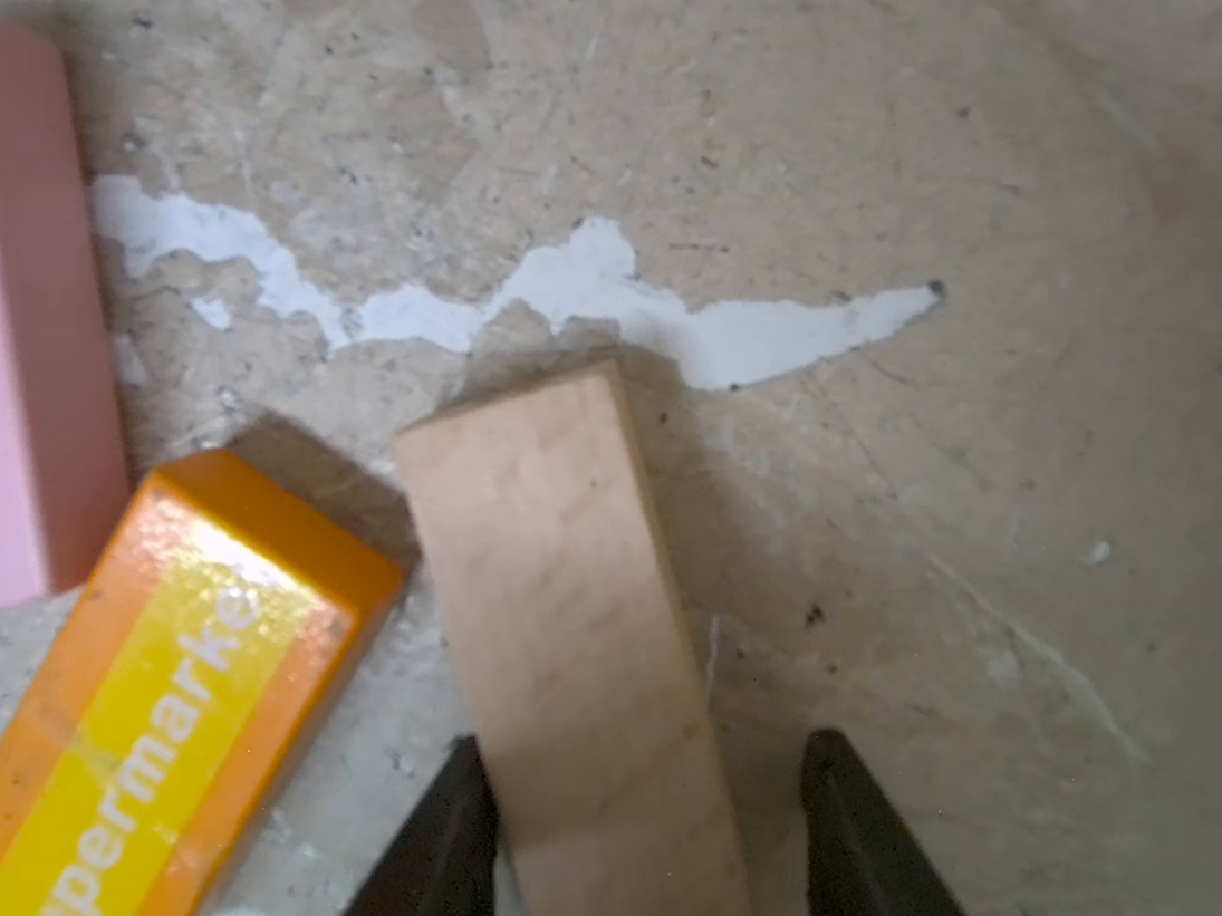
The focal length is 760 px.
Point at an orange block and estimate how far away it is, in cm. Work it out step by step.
Position in the image: (167, 717)
Edges: (39, 671), (261, 808)
Apparent size = √((261 − 39)² + (808 − 671)²) = 261 px
Actual size ≈ 2.8 cm
Distance from the camera = focal length × actual size ÷ apparent size = 760 × 2.8 ÷ 261 = 8.2 cm
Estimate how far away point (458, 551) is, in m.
0.082
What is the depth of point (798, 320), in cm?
9.4
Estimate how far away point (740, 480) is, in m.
0.095
